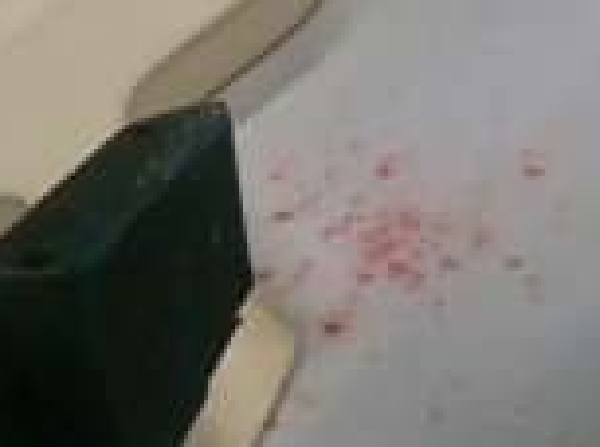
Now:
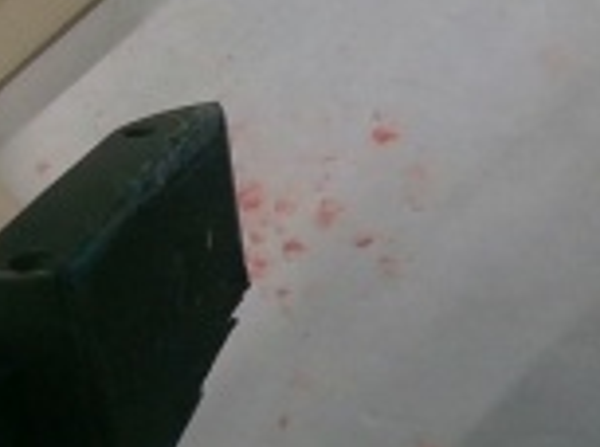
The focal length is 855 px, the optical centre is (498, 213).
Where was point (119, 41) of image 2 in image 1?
[297, 78]
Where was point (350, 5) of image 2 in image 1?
[505, 57]
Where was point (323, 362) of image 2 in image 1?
[474, 366]
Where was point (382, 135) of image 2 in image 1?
[532, 170]
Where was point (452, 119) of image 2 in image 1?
[597, 160]
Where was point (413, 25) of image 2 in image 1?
[562, 76]
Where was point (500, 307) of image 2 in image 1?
out of view
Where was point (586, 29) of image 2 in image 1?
out of view
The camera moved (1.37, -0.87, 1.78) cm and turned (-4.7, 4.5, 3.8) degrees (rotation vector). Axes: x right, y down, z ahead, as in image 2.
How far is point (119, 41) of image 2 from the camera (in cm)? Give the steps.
Same point in image 1: (297, 78)
Lens distortion: small
Without the rotation = (297, 78) rotated by (4.7, -4.5, -3.8) degrees = (209, 18)
Shift in x = 209 - 119 = 90 px
Pixels from centre = 209 - 498 = -289 px
Depth = (focal length * move right - pixels from centre * move ahead) / shift = (855 * 1.37 - (-289) * 1.78) / 90 = (1171.35 - (-514.42)) / 90 = 1685.77 / 90 = 18.7 cm
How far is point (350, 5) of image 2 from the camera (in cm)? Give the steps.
Same point in image 1: (505, 57)
Lens distortion: small
Without the rotation = (505, 57) rotated by (4.7, -4.5, -3.8) degrees = (424, -15)
Shift in x = 424 - 350 = 74 px
Pixels from centre = 424 - 498 = -74 px
Depth = (focal length * move right - pixels from centre * move ahead) / shift = (855 * 1.37 - (-74) * 1.78) / 74 = (1171.35 - (-131.72)) / 74 = 1303.07 / 74 = 17.6 cm
